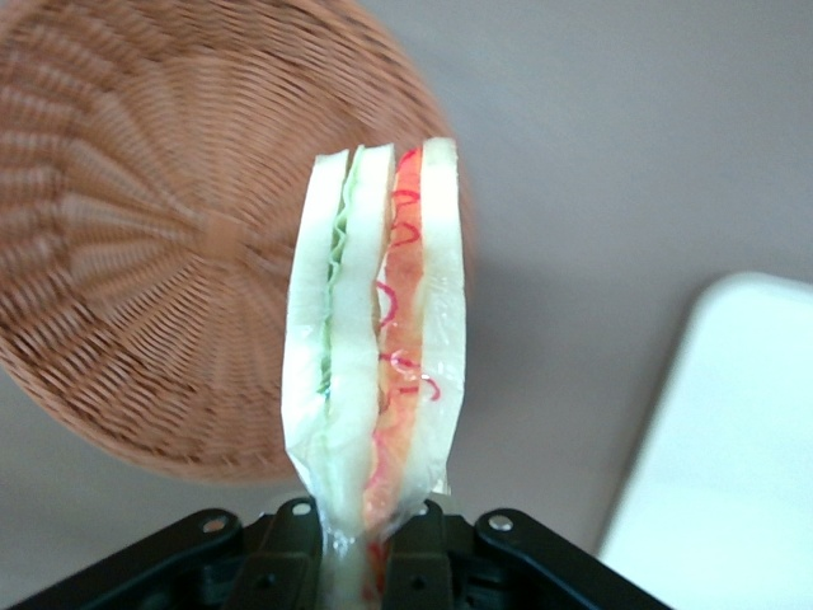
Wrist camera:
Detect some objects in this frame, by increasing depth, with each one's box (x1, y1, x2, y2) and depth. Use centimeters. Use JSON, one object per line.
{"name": "brown wicker basket", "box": [0, 0, 448, 482], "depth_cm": 30.4}
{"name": "white tray", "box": [600, 273, 813, 610], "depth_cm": 35.7}

